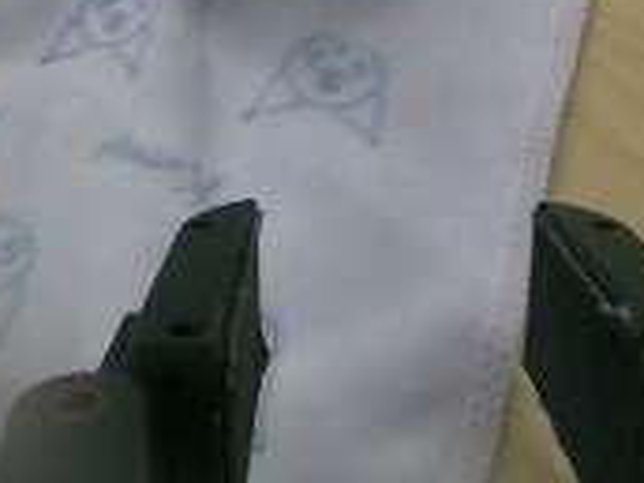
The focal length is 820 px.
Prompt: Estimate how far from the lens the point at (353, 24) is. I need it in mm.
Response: Roughly 171mm

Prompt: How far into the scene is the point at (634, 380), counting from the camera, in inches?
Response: Roughly 2.9in

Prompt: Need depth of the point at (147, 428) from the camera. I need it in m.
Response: Roughly 0.068m

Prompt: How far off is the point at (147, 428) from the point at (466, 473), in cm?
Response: Roughly 7.0cm

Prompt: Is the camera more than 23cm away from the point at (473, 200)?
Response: No

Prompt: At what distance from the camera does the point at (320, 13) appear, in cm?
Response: Roughly 17.4cm

